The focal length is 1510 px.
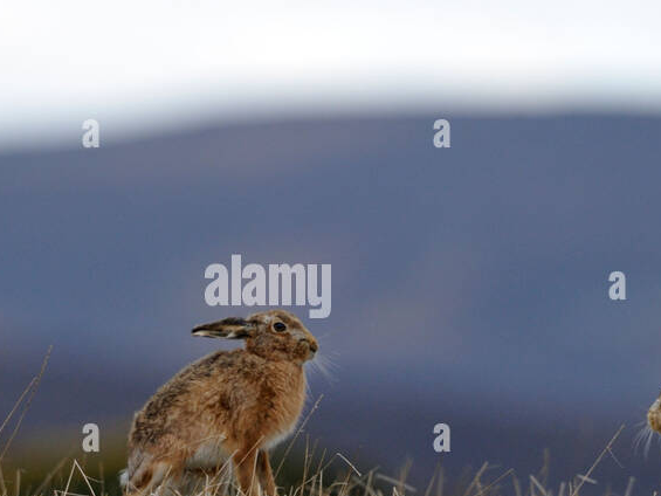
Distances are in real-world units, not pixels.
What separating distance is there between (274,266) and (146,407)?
269cm

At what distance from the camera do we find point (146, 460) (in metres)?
12.0

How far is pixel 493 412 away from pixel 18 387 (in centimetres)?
2178

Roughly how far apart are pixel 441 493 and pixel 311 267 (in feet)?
7.51

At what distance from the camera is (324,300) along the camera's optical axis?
13272mm

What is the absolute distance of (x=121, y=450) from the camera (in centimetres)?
3017

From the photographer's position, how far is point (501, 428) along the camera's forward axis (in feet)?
194

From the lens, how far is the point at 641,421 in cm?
1265

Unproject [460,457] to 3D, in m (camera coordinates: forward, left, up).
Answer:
(55.34, -4.78, -7.73)

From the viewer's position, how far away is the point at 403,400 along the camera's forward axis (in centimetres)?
6125

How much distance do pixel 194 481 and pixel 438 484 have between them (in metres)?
2.15

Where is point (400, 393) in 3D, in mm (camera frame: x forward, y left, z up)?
(63980, -2980, -6191)

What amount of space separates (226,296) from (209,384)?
133cm

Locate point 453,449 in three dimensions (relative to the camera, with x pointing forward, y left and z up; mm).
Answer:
(58186, -4750, -7806)

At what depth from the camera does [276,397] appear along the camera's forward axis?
41.4 ft

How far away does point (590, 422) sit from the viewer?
15.1 meters

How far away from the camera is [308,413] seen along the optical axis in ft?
43.3

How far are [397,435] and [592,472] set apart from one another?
40.7 m
